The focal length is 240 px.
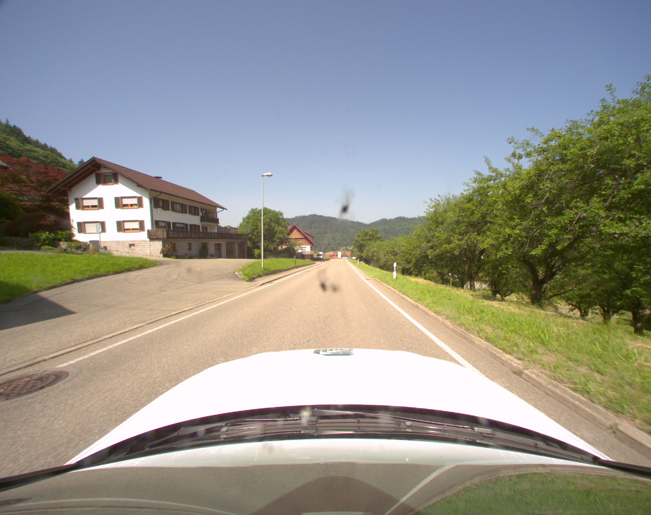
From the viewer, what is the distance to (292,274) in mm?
22478

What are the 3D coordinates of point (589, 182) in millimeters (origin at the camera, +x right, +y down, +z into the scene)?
(6741, -1880, 6324)

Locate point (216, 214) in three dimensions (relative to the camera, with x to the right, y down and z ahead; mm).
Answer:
(-20216, -7246, 43347)

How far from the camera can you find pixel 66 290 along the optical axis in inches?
399

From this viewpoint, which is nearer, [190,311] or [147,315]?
[147,315]

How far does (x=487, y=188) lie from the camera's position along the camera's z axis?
9585 millimetres

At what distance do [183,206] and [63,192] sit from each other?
1188 cm

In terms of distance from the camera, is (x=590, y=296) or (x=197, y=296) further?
(x=590, y=296)

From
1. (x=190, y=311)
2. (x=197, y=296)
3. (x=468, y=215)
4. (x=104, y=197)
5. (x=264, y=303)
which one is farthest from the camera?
(x=104, y=197)

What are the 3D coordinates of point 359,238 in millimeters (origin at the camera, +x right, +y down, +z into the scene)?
(6797, -4079, 56039)

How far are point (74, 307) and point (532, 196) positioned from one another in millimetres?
13375

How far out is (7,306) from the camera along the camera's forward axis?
7.45 meters

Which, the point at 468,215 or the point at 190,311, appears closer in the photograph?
the point at 190,311

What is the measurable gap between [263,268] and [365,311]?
609 inches

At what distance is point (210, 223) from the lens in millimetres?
40733

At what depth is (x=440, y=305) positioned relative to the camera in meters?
6.59

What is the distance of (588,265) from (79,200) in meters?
44.4

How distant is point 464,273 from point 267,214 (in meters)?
46.4

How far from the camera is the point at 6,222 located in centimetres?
2090

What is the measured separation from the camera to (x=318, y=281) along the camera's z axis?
15.6 metres

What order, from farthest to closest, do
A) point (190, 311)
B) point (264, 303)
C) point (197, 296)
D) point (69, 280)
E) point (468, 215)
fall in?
point (69, 280), point (468, 215), point (197, 296), point (264, 303), point (190, 311)

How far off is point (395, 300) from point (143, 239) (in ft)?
102

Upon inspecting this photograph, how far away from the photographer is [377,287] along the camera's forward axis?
12157 mm
